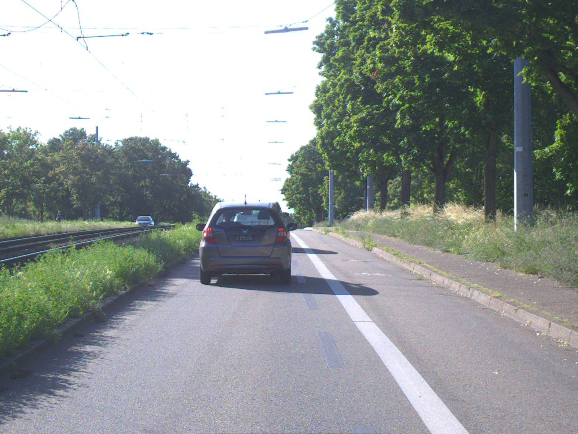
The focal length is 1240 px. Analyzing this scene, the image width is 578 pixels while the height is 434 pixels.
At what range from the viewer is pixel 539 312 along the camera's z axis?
16.2 m

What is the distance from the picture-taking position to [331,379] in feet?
34.4

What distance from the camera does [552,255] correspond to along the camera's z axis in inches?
893

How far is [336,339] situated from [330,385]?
11.0ft

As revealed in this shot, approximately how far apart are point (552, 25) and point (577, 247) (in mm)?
4212

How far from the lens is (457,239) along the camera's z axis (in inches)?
1345

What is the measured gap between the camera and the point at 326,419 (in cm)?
865

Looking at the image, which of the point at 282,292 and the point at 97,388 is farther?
the point at 282,292

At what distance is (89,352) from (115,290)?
5.21m

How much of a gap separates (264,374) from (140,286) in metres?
8.85

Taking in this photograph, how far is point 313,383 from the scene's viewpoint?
409 inches

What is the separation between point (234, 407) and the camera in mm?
9143

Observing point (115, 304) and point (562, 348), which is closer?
point (562, 348)

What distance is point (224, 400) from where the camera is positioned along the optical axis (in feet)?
30.9

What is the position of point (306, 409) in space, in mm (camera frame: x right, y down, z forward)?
(130, 1396, 9069)

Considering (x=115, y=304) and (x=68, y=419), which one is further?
(x=115, y=304)

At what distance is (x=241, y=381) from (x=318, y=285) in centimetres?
1205

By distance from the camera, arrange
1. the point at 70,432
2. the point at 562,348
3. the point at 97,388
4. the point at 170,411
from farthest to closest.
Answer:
the point at 562,348, the point at 97,388, the point at 170,411, the point at 70,432

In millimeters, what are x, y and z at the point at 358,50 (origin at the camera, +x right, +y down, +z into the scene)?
(2797, -6643, 49771)

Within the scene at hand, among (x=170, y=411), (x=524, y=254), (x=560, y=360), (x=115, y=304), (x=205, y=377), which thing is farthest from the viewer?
(x=524, y=254)

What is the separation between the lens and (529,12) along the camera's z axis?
2201 centimetres

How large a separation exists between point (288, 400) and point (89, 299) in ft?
20.9

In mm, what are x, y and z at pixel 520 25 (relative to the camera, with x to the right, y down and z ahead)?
(4073, -3352, 21803)
